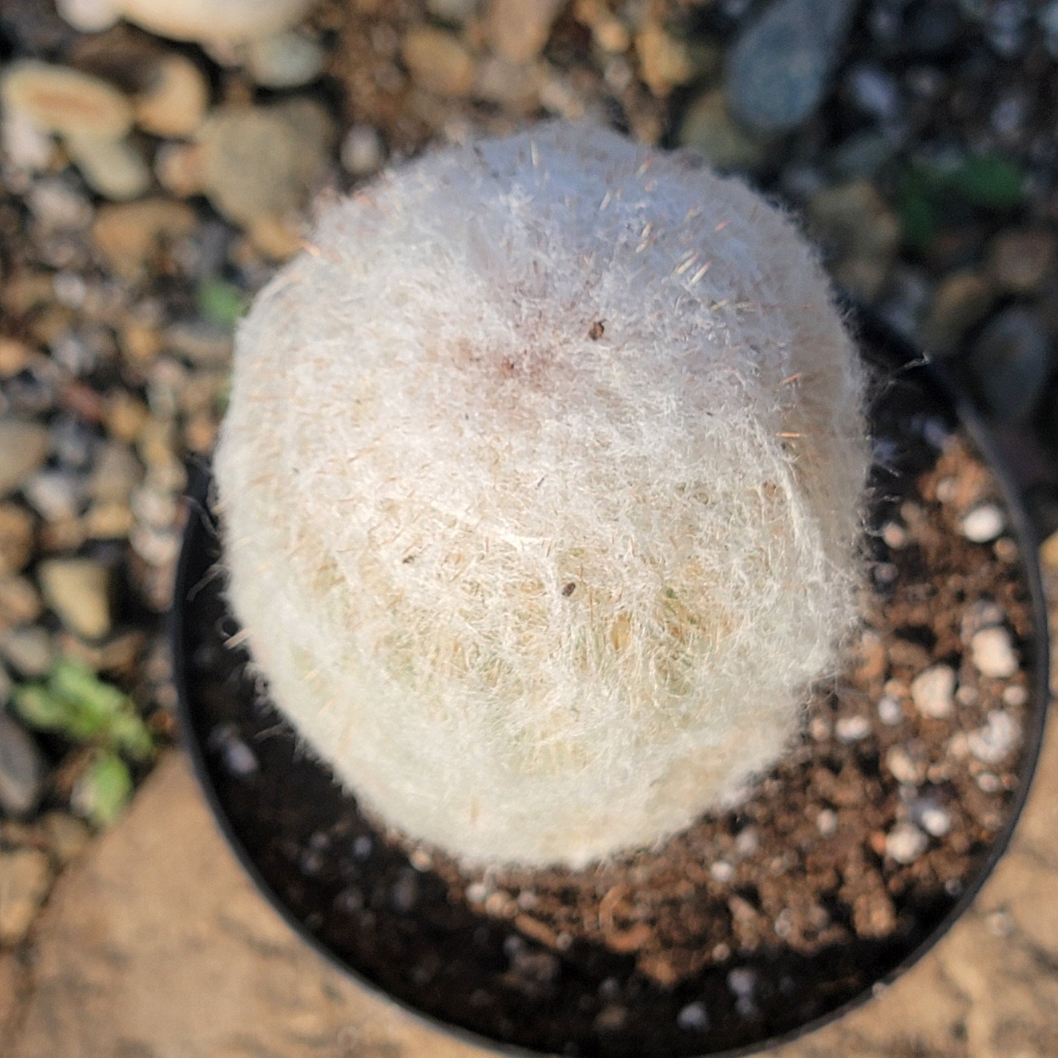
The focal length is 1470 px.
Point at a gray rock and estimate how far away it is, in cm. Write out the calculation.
Pixel: (263, 157)
Edges: (205, 192), (329, 118)
Span in pixels = sqrt((329 - 205)**2 + (192 - 118)**2) = 144 px
Actual span ~ 2.1 cm
Depth = focal length * actual span / span in pixels = 1470 * 2.1 / 144 = 21.4 cm
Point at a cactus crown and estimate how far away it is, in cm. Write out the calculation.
Pixel: (544, 494)
Edges: (517, 859), (576, 129)
Span in pixels = sqrt((576 - 517)**2 + (859 - 129)**2) = 732 px
Actual span ~ 6.9 cm
Depth = focal length * actual span / span in pixels = 1470 * 6.9 / 732 = 13.9 cm
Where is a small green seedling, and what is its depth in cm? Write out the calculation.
Pixel: (94, 728)
Edges: (54, 665), (126, 802)
Span in pixels = sqrt((126 - 54)**2 + (802 - 665)**2) = 155 px
Actual span ~ 2.3 cm
Depth = focal length * actual span / span in pixels = 1470 * 2.3 / 155 = 21.8 cm
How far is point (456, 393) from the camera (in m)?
0.132
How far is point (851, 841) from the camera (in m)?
0.182
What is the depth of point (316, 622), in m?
0.145
